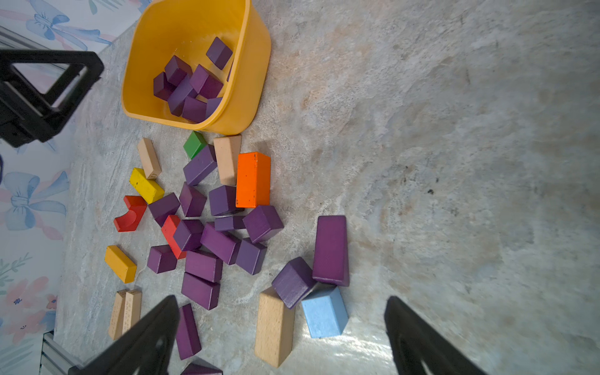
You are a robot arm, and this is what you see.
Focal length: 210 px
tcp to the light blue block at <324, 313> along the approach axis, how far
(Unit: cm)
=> 6.7cm
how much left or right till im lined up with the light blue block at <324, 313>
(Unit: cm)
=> right by 3.5cm
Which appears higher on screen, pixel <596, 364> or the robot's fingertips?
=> the robot's fingertips
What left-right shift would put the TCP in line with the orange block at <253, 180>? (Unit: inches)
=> left by 1.6in
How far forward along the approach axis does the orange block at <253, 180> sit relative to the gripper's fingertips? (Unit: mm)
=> 167mm
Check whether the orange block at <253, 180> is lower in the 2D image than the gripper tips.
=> no
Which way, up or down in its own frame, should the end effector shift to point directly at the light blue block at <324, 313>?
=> down
